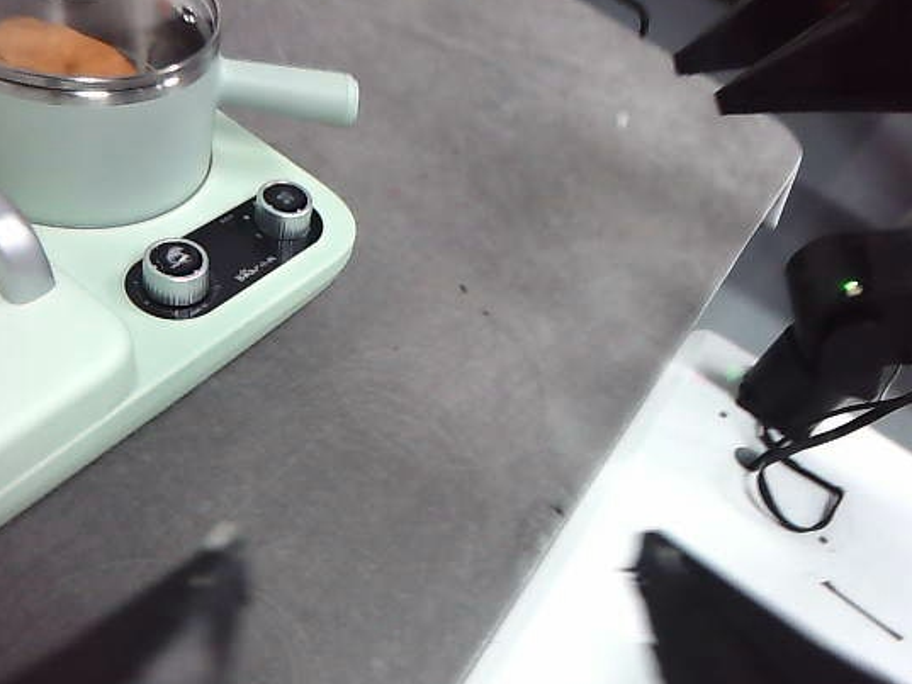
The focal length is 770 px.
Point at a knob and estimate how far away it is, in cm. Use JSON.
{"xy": [177, 262], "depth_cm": 40.5}
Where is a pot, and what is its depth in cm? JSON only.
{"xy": [85, 151], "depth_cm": 38.6}
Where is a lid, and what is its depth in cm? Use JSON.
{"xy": [109, 33], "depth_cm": 40.3}
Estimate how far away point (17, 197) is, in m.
0.402
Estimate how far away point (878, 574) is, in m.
0.508
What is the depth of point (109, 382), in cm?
34.8
